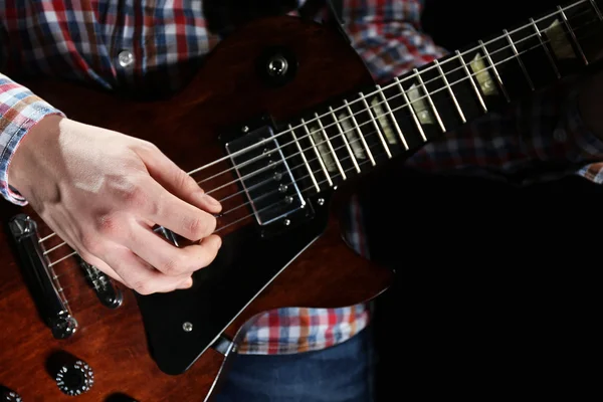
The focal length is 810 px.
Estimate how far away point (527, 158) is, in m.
0.709
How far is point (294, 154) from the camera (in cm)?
63.0
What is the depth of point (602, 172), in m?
0.691
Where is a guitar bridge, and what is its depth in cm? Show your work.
Pixel: (50, 281)
Opposite edges: (9, 222), (77, 325)
Size in the image = √((77 − 9)² + (325 − 222)²) = 123 px
Physical size ≈ 9.5 cm
Distance from the camera = focal length × physical size ÷ size in the image = 810 × 9.5 ÷ 123 = 62.6 cm
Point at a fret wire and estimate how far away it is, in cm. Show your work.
Pixel: (317, 153)
Opposite edges: (302, 119), (332, 185)
Size in the image = √((332 − 302)² + (185 − 119)²) = 72 px
Physical size ≈ 5.7 cm
Distance from the camera = focal length × physical size ÷ size in the image = 810 × 5.7 ÷ 72 = 64.1 cm
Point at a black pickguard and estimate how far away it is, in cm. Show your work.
Pixel: (221, 289)
Opposite edges: (151, 350), (328, 201)
Size in the image = √((328 − 151)² + (350 − 201)²) = 231 px
Physical size ≈ 18.1 cm
Distance from the camera = focal length × physical size ÷ size in the image = 810 × 18.1 ÷ 231 = 63.5 cm
